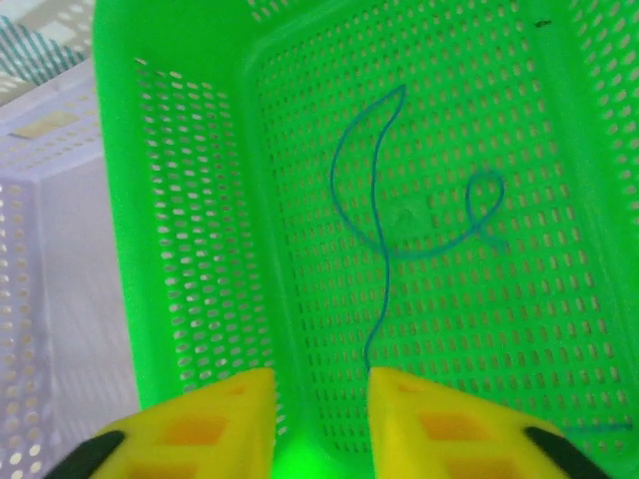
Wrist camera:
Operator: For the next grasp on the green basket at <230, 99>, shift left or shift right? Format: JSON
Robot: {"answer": "left"}
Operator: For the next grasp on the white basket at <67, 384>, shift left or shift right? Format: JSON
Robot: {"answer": "left"}
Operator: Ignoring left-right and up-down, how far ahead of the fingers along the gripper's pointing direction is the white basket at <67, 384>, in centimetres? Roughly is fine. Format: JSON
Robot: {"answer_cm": 21}
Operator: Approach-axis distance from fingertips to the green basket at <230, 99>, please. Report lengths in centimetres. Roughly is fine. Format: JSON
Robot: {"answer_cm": 22}
